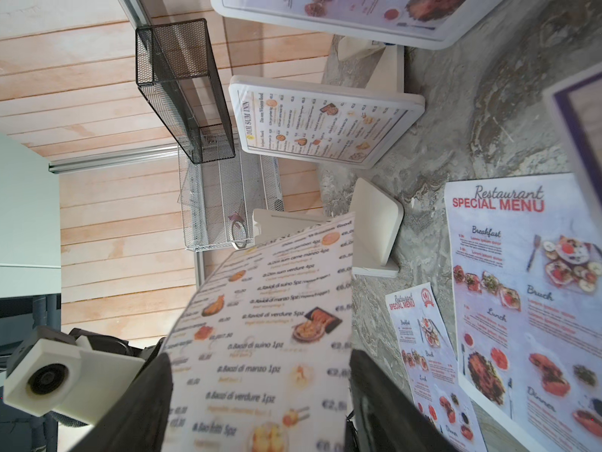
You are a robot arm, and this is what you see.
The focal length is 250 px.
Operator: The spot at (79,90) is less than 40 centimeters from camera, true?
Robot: nope
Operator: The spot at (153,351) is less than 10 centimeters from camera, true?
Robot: nope
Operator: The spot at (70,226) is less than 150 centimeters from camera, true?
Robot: yep
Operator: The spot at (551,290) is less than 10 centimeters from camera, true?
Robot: nope
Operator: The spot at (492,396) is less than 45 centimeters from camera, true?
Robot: yep
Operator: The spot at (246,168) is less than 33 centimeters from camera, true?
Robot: nope
